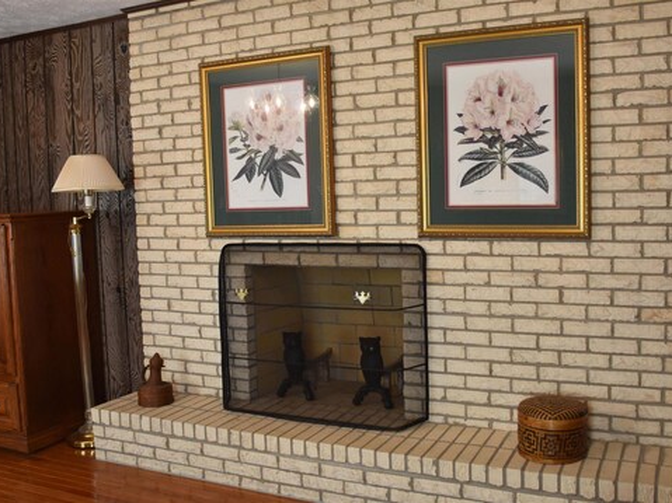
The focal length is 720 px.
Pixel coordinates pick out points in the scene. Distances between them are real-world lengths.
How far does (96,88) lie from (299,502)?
279 centimetres

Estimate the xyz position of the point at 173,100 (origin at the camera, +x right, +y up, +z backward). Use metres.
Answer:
(-0.90, 0.84, -4.06)

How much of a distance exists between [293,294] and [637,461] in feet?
6.27

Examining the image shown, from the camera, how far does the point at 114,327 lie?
181 inches

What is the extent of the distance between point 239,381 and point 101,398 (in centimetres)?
127

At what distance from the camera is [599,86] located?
2.99 metres

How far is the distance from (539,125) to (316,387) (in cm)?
182

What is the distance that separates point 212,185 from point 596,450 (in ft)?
7.65

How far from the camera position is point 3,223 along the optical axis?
4112mm

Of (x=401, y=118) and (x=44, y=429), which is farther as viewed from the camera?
(x=44, y=429)

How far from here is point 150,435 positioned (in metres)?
3.83

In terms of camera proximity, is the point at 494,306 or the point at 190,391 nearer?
the point at 494,306

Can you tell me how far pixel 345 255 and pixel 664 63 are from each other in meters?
1.65

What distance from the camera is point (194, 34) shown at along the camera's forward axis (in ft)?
13.0

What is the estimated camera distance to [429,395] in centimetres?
345

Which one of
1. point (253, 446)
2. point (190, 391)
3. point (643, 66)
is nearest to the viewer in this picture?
point (643, 66)

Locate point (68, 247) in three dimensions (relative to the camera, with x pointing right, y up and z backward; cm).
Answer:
(-161, 3, -444)

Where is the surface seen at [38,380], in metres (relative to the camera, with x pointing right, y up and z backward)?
(-1.71, -0.74, -4.25)

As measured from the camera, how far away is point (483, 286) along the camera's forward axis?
10.8 ft

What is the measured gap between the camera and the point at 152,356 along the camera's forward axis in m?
4.23

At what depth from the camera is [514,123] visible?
124 inches

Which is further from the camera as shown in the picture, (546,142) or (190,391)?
(190,391)

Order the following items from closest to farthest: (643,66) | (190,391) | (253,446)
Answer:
(643,66) < (253,446) < (190,391)
